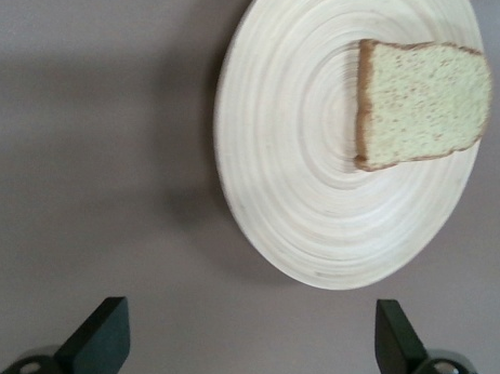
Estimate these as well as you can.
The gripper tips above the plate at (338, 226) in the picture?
No.

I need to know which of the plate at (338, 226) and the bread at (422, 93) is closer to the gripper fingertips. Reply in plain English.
Of the two candidates, the plate and the bread at (422, 93), the one nearest the TCP is the plate.

